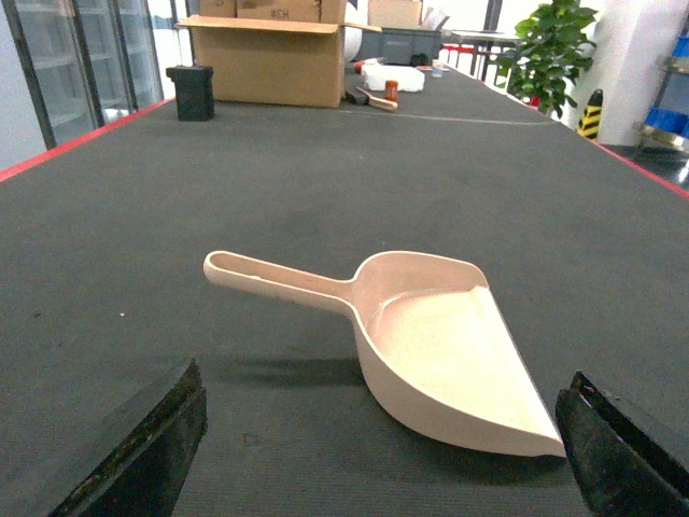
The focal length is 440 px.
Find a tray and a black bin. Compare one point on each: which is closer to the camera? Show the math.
Tray: at (431, 344), depth ≈ 41.5 cm
Black bin: at (191, 92), depth ≈ 118.5 cm
Comparison: 41.5 < 118.5
Closer: tray
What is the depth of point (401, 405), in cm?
32.3
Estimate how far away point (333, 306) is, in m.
0.355
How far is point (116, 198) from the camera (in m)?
0.717
